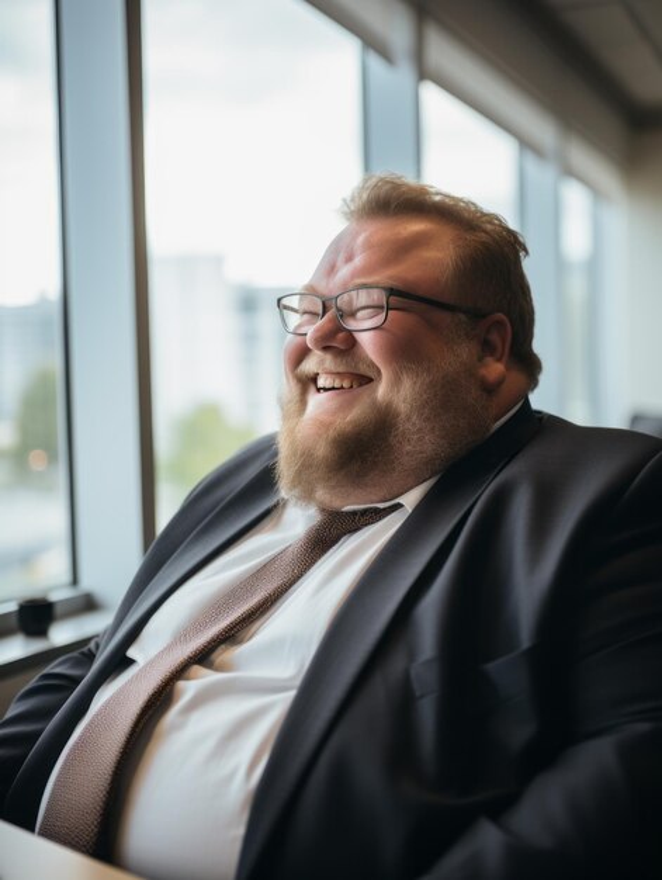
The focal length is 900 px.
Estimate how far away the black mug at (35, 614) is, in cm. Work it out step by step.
Opposite edges: (35, 597), (35, 637)
Actual size ≈ 9.1 cm
Apparent size = 637 - 597 = 40 px
Distance from the camera = focal length × actual size / apparent size = 900 × 9.1 / 40 = 204.8 cm
